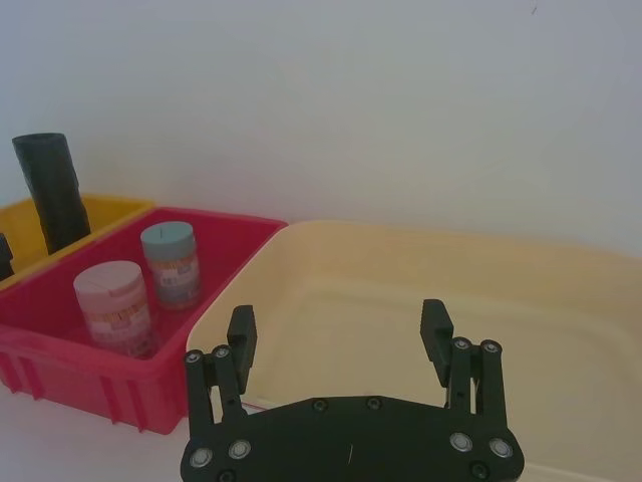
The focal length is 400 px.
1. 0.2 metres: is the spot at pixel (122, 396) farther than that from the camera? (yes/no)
yes
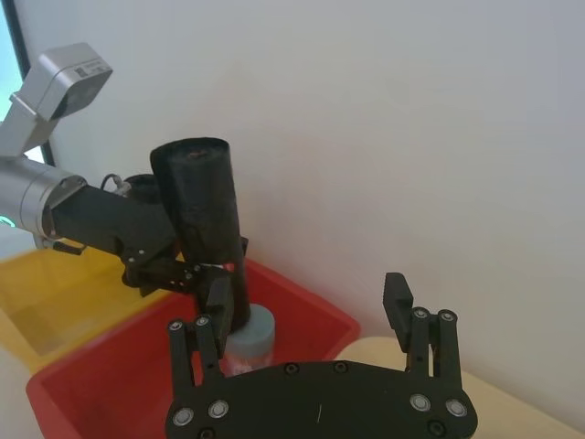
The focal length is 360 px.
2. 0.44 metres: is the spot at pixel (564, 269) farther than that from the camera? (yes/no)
no
